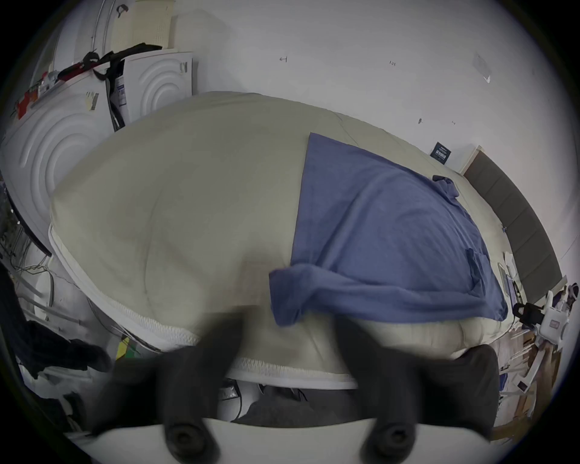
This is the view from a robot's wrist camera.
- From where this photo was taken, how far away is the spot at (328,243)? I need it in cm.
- 21.7 cm
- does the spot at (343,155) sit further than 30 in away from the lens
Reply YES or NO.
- NO
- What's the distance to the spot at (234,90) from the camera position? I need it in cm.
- 86.3 cm
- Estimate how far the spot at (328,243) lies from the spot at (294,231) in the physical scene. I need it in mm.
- 47 mm
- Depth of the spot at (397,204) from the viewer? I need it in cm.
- 30.8 cm
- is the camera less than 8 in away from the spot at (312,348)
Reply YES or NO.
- YES
